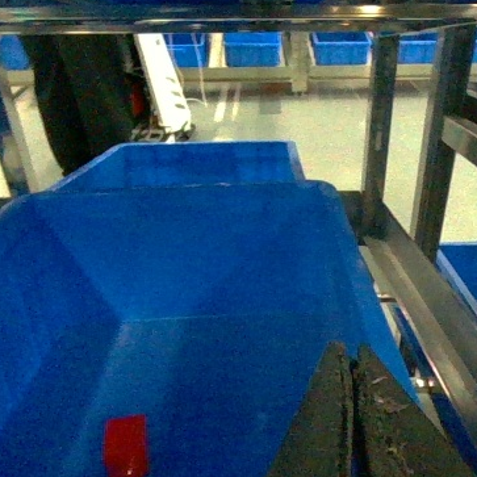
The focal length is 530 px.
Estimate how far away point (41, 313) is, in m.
0.547
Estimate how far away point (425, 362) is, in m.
0.643
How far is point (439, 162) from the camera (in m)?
0.963
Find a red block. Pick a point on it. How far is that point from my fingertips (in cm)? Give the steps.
Where the fingertips would meet: at (346, 367), depth ≈ 10.1 cm
Red block: at (125, 452), depth ≈ 39.7 cm
Ahead = object depth - fingertip depth = 39.7 - 10.1 = 29.6 cm
Right of the fingertips ≈ -14.0 cm
Down from the fingertips ≈ 13.2 cm
Straight-line distance = √(ahead² + right² + down²) = √(29.6² + (-14.0)² + 13.2²) = 35.3 cm
